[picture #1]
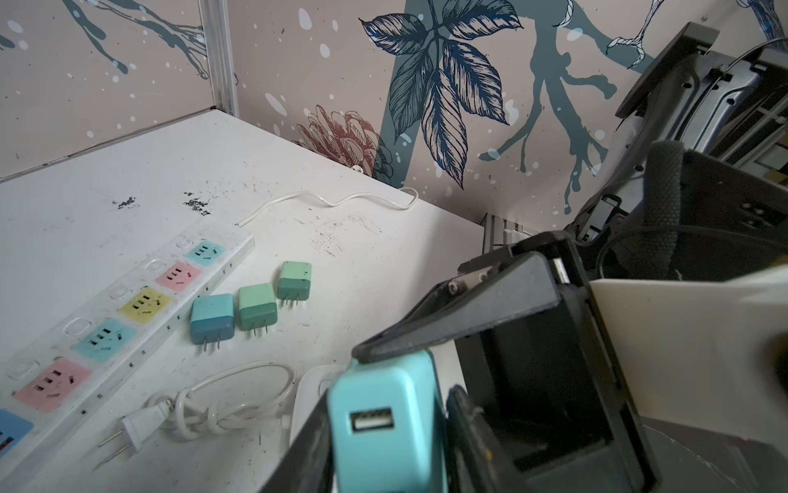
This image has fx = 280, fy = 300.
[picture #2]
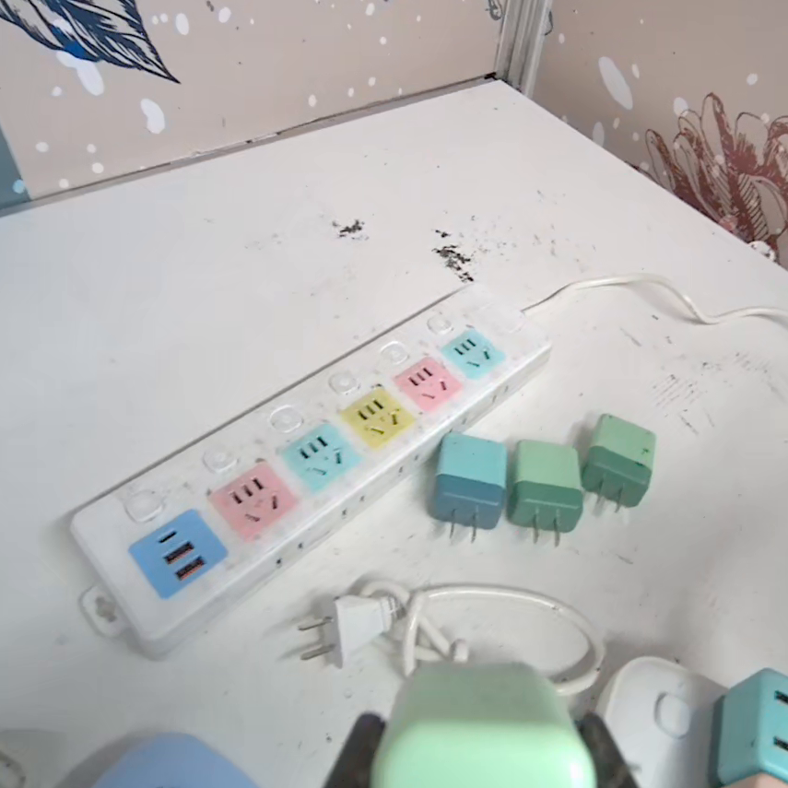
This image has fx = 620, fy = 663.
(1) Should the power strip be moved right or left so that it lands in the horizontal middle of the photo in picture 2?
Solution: right
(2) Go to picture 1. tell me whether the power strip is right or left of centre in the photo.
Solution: left
